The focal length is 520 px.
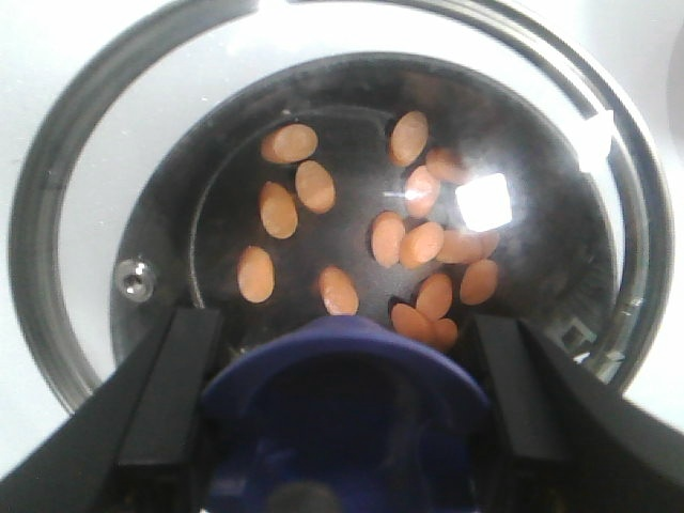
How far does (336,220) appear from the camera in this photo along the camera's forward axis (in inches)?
9.86

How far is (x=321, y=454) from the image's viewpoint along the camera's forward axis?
0.318ft

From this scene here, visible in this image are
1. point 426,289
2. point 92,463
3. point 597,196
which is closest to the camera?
point 92,463

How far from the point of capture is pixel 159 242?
22.1 cm

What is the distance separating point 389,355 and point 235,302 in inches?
6.36

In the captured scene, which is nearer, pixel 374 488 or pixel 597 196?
pixel 374 488

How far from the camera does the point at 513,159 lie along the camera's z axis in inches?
8.46

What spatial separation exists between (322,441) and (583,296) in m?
0.153

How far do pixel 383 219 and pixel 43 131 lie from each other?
0.470 ft

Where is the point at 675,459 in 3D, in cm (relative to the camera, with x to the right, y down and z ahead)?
(4.4, 3.0, 6.9)

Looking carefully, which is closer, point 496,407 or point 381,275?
point 496,407

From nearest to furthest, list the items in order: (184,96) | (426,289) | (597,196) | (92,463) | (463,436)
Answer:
(92,463), (463,436), (597,196), (184,96), (426,289)

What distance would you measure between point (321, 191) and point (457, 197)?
2.48 inches

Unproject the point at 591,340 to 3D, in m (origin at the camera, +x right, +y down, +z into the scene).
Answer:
(0.099, 0.043, 0.210)

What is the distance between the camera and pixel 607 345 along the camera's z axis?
20.6 centimetres

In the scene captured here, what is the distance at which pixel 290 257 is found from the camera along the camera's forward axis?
0.250 metres

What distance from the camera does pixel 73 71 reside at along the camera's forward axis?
23.1cm

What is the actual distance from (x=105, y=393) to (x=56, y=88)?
194mm

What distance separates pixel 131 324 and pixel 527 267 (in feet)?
0.553

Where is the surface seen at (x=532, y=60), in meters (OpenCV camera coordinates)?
(0.070, -0.063, 0.194)

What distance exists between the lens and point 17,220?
0.580 feet

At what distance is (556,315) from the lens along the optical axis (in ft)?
0.721

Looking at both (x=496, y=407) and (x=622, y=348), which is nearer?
(x=496, y=407)
